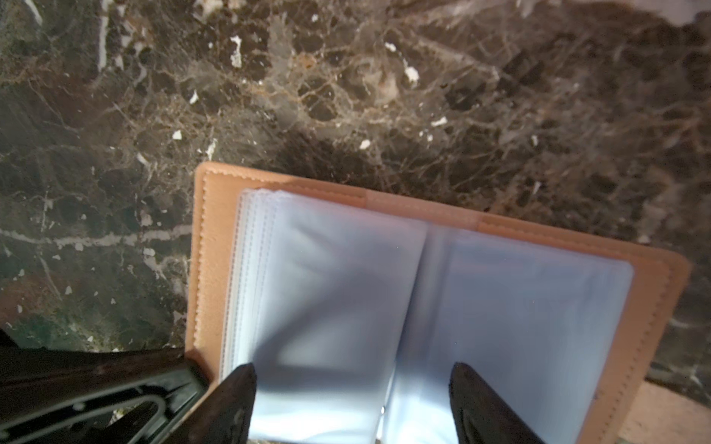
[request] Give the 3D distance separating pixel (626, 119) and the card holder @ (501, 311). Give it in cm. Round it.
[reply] 7 cm
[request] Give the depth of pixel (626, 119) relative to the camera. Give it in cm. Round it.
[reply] 8 cm
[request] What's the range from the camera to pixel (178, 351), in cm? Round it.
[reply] 9 cm
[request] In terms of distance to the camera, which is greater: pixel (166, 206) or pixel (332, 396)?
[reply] Pixel (166, 206)
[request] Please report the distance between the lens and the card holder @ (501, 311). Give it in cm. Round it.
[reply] 8 cm
